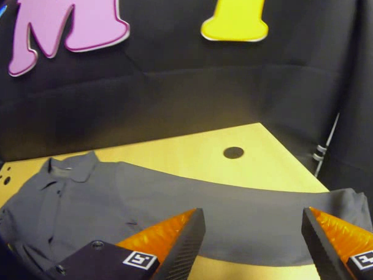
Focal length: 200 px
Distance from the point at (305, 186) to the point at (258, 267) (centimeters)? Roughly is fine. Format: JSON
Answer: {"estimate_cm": 23}
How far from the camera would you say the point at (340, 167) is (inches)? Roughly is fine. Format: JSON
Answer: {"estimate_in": 20}
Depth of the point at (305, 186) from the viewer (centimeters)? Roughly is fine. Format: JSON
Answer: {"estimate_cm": 34}
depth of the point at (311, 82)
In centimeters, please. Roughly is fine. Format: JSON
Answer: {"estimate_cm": 48}
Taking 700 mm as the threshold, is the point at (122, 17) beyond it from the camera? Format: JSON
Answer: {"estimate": false}
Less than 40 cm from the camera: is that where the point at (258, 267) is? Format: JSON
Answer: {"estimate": true}
